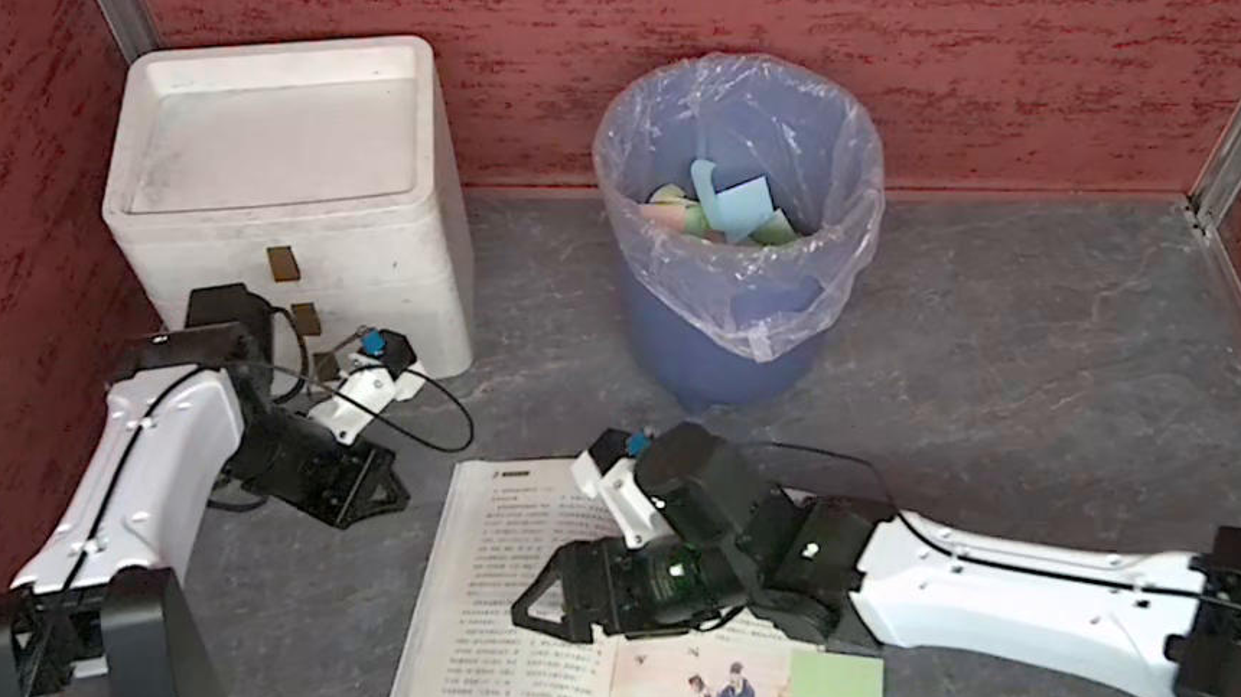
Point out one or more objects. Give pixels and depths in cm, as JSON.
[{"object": "clear plastic bin liner", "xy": [792, 136], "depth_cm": 99.2}]
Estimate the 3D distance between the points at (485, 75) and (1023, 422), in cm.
67.1
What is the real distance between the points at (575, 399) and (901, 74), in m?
0.49
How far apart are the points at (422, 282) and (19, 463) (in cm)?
37.6
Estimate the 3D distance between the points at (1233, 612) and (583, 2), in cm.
80.1
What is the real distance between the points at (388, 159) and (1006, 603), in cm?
63.9
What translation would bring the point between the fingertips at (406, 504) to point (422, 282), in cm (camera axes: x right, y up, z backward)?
-0.8, 18.2, -9.1
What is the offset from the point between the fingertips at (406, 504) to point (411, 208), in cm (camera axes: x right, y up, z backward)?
-0.4, 24.4, -3.5
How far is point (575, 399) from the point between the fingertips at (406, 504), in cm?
24.9
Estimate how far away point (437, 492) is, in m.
0.99
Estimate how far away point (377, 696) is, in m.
0.86
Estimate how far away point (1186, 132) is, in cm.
120.2
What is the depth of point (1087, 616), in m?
0.50
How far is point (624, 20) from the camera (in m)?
1.08
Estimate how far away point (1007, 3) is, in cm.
106.5
